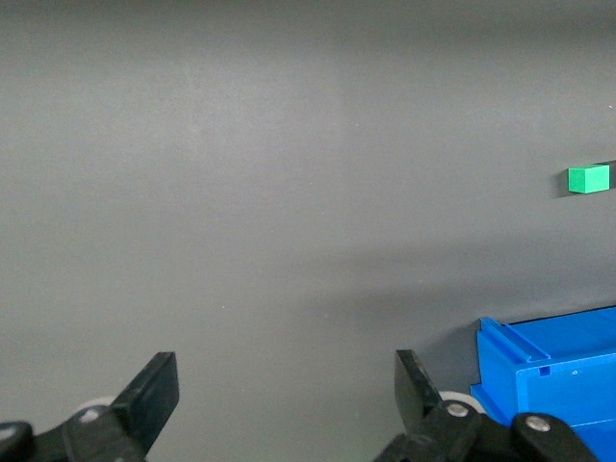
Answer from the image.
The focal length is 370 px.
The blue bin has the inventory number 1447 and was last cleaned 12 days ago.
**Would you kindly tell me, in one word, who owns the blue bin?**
Unknown

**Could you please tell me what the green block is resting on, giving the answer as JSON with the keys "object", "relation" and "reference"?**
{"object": "green block", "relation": "on", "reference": "grey surface"}

**How far away from the viewer does the green cube at 588,178 sit?**
approx. 52.9 centimetres

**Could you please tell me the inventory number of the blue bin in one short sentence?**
The blue bin's inventory number is 1447.

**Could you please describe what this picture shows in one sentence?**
A robot gripper's two black fingers reach in from the bottom edge over a plain grey surface, with a small green block and a blue plastic bin on the right.

